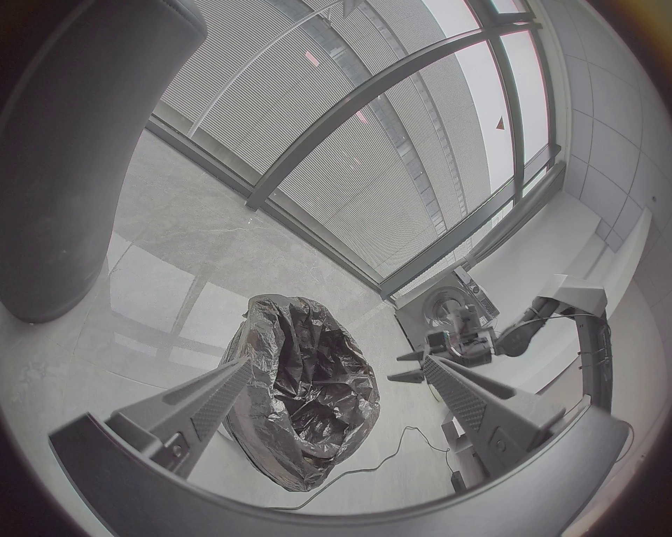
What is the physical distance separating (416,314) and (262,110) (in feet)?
6.096

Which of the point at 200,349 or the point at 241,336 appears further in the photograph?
the point at 200,349

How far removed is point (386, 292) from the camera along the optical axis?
1762 millimetres

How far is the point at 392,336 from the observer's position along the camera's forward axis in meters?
1.295

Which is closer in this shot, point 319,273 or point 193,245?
point 193,245

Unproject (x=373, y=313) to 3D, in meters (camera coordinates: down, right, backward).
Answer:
(0.317, 0.272, -1.278)

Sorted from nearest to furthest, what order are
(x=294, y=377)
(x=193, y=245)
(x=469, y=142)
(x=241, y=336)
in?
(x=241, y=336) < (x=294, y=377) < (x=193, y=245) < (x=469, y=142)

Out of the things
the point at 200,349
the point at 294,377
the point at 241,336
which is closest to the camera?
the point at 241,336

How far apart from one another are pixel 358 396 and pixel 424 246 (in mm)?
1605

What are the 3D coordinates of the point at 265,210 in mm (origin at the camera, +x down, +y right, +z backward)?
(-321, -382, -916)

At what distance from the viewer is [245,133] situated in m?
0.682

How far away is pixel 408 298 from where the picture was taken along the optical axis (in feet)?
5.932

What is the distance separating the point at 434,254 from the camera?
1.568 metres

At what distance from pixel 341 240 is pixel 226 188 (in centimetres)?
79.9

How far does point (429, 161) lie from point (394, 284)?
3.696 feet

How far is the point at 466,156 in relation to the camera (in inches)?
40.19

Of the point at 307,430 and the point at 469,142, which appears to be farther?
the point at 469,142

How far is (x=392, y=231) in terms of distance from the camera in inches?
53.32

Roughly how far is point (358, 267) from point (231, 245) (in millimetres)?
1095

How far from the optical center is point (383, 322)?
1.341 metres

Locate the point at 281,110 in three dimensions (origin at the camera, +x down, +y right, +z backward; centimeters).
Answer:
(-74.4, -25.4, -65.7)

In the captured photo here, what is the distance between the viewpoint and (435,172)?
1.071 m

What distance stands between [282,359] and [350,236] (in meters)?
1.131
